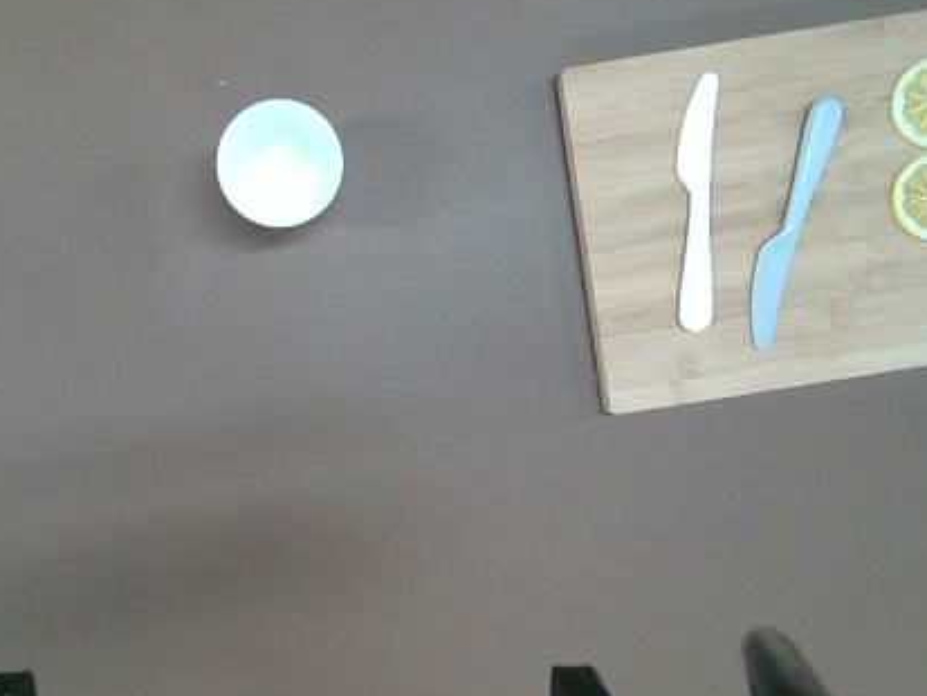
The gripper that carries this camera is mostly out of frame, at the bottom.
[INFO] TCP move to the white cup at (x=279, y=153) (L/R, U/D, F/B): 0.030m left / 0.146m up / 0.395m forward
